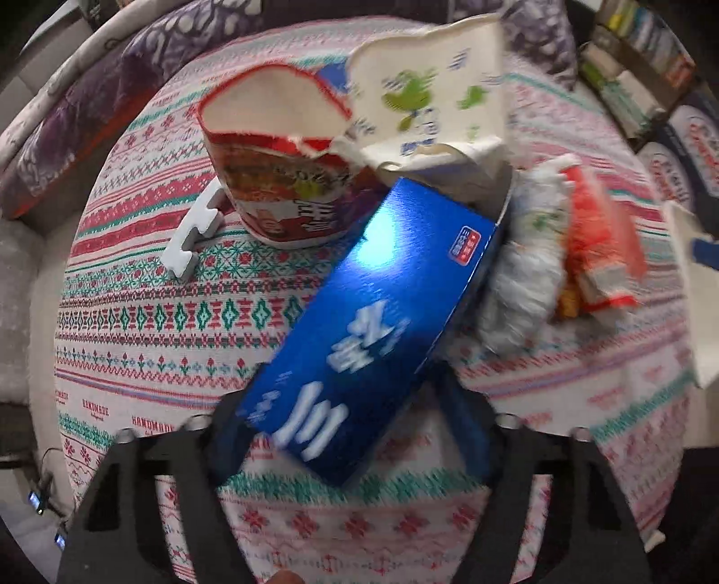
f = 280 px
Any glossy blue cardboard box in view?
Yes.

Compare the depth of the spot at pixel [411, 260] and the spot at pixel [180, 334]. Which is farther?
The spot at pixel [180, 334].

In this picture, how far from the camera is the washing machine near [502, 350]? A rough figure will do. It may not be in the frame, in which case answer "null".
null

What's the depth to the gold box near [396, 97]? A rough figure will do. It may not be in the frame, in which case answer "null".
null

